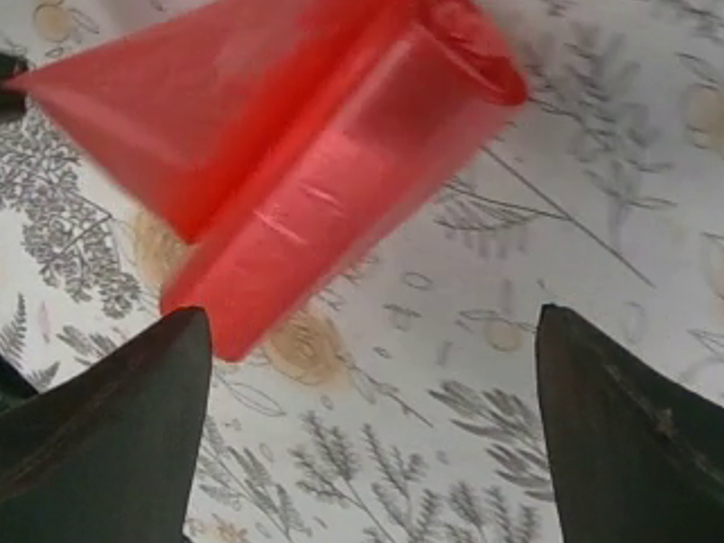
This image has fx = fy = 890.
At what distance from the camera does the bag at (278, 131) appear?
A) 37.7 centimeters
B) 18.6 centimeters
B)
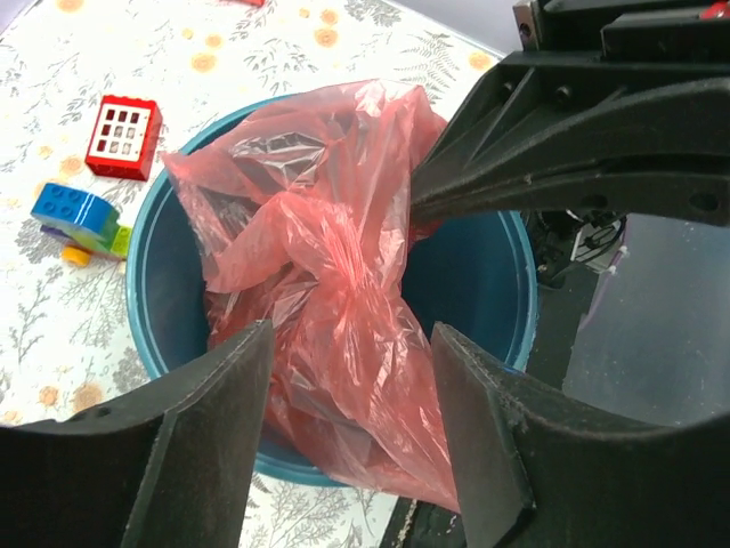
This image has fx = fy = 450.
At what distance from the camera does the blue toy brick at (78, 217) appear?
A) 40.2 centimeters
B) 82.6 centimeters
A)
